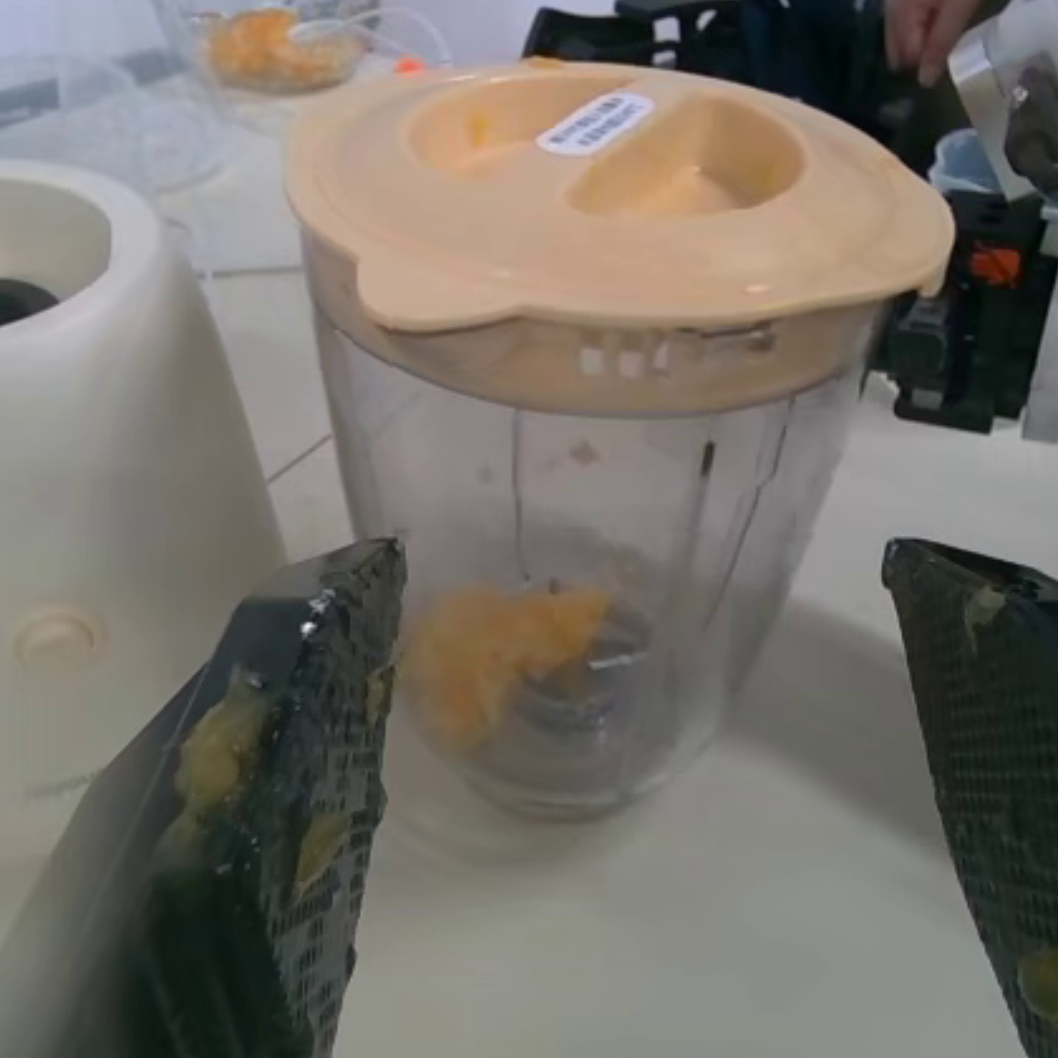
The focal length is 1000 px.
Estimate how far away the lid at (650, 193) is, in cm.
19.2
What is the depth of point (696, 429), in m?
0.179
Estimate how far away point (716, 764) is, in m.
0.300
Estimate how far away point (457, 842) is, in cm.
27.2
